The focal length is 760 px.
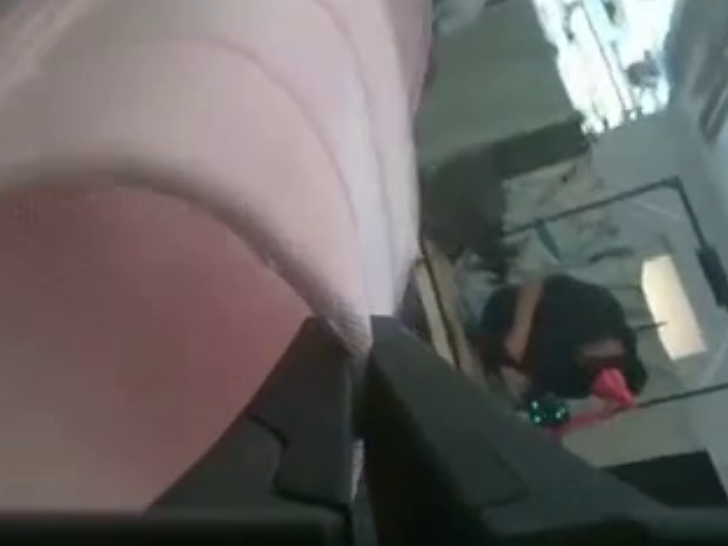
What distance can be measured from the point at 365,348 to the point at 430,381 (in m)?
0.012

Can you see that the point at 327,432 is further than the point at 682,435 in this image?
No

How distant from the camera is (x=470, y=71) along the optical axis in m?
4.300

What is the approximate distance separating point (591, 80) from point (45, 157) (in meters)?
4.383

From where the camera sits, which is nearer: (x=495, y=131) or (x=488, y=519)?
(x=488, y=519)

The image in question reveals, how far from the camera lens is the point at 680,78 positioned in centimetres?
407.1

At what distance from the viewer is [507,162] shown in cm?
431.4

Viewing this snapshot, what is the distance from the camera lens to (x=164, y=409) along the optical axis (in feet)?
0.419

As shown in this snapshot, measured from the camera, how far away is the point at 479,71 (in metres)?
4.295

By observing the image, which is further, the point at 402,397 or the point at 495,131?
the point at 495,131

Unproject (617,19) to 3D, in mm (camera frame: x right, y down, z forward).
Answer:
(1304, -1327, 4088)

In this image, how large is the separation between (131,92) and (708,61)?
442.9cm

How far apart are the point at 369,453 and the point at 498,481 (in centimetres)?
2.3

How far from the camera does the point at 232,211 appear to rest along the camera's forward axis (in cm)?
9.1

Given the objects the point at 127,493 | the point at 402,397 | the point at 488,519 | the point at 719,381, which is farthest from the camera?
the point at 719,381

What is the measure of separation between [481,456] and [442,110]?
4.412 meters

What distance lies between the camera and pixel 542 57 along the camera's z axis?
422.5cm

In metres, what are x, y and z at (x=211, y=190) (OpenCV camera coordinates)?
(-0.019, -0.010, 0.090)

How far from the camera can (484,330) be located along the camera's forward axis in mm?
3607

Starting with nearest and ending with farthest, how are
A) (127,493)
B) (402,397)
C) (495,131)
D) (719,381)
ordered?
(402,397)
(127,493)
(719,381)
(495,131)

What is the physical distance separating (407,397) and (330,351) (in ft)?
0.050

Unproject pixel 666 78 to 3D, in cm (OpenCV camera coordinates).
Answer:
(153.9, -101.2, 409.1)

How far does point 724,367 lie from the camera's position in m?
3.684
